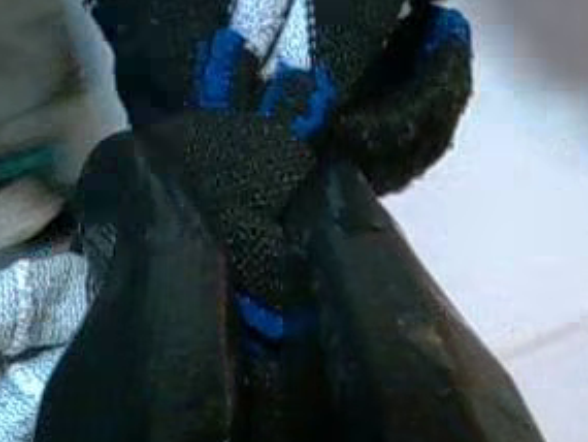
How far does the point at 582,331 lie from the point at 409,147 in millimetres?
329

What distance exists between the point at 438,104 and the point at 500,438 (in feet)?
0.170

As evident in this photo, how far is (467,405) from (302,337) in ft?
0.053

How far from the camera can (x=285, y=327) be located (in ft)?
0.254

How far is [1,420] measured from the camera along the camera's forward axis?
89 millimetres

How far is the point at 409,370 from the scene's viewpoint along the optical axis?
6.4cm

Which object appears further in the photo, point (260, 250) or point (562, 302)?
point (562, 302)

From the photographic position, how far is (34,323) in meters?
0.092

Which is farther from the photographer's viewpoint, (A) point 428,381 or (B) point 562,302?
(B) point 562,302

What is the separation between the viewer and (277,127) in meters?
0.092

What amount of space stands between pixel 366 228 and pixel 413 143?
0.030m

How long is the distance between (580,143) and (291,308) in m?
0.338

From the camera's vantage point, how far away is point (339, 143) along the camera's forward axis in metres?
0.098

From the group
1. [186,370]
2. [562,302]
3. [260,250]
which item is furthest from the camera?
[562,302]

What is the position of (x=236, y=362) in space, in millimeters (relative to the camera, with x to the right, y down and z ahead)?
(-5, 11, 65)

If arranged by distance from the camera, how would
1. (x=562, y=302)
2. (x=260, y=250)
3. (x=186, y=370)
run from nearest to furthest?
(x=186, y=370)
(x=260, y=250)
(x=562, y=302)

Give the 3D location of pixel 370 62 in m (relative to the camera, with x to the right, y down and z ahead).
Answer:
(0.009, -0.018, 0.098)

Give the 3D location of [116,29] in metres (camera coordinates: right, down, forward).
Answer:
(-0.023, -0.024, 0.103)

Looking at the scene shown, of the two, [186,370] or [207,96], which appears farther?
[207,96]

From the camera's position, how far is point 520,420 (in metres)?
0.069

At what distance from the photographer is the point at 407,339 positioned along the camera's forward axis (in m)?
0.066

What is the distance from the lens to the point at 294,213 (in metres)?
0.085

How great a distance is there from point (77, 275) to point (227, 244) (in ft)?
0.087
